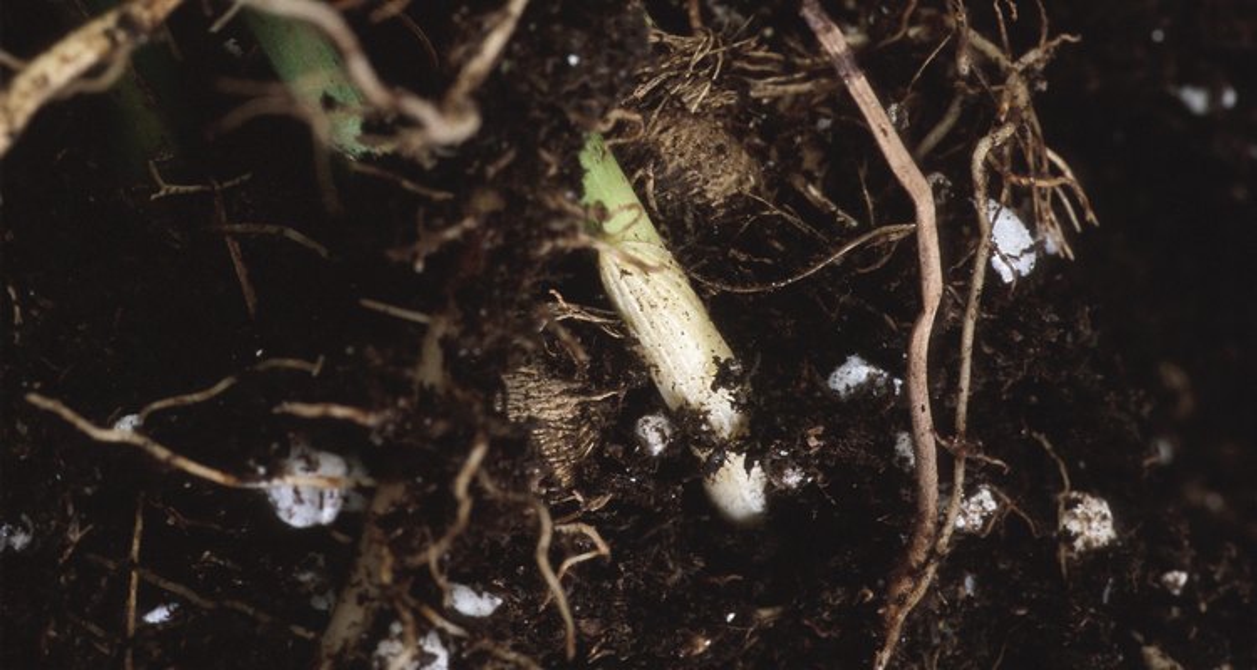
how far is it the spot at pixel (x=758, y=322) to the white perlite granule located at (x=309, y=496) 0.03 metres
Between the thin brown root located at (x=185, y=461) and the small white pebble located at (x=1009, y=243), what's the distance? 0.06 metres
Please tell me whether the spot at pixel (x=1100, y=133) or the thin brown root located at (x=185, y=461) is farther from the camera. the spot at pixel (x=1100, y=133)
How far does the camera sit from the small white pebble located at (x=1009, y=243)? 0.08 metres
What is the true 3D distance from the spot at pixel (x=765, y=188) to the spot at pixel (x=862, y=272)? 0.01 metres
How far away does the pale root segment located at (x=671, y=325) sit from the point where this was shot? 0.08 metres
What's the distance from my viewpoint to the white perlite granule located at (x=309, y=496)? 0.07 metres
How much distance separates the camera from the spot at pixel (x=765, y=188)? 0.09 metres
